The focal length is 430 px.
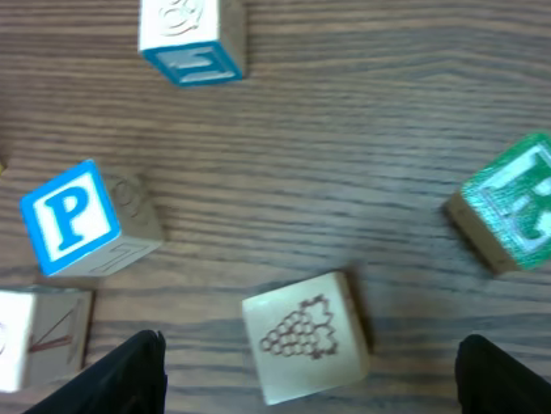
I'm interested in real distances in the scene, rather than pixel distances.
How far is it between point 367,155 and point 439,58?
45mm

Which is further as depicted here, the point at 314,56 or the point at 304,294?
the point at 314,56

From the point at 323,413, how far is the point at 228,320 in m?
0.046

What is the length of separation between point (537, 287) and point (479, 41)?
0.090 m

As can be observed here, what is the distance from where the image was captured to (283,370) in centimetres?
12.0

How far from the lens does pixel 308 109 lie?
0.530ft

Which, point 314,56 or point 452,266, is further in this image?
point 314,56

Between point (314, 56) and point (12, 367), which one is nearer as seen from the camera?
point (12, 367)

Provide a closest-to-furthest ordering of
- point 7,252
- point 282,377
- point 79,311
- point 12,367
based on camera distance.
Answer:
point 282,377, point 12,367, point 79,311, point 7,252

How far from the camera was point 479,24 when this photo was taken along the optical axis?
0.149 m

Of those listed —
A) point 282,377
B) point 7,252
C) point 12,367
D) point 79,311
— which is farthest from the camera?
point 7,252

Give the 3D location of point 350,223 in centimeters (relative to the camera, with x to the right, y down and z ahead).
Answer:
(2.7, 0.6, 15.0)

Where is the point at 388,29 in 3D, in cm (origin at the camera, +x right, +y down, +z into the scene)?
(4.3, -6.8, 15.8)

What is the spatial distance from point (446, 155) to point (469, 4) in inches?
2.35

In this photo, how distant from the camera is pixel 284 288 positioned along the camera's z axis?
123 millimetres

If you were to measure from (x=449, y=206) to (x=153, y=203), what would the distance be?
111 mm

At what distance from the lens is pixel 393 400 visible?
0.137 metres

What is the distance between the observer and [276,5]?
17.2cm

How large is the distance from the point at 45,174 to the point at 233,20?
10.2cm

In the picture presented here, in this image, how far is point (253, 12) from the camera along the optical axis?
6.89 inches

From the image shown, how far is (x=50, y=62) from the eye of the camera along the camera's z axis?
19.7cm

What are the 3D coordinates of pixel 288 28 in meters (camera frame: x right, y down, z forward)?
(0.006, -0.072, 0.169)

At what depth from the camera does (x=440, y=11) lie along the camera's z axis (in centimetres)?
15.4
